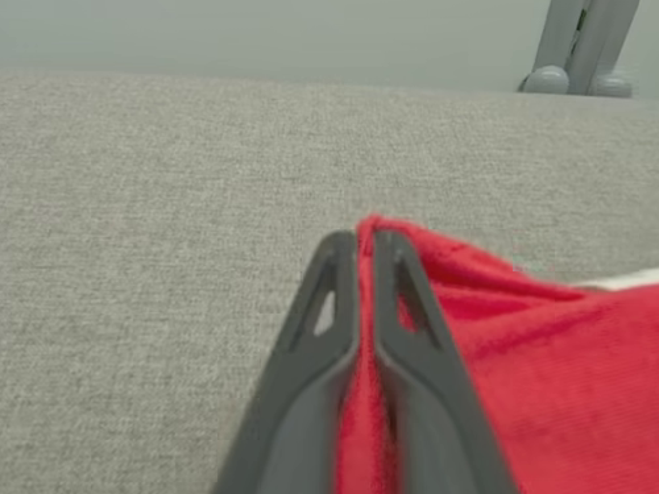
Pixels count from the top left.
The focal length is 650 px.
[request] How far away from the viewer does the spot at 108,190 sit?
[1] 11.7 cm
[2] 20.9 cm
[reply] 2
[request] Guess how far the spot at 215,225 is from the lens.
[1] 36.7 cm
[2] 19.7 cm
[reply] 2
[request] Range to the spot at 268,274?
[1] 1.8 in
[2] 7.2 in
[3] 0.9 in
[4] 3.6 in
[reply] 2
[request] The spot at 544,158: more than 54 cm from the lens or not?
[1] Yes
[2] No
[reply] 2
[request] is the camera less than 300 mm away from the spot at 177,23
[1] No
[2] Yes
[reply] 1
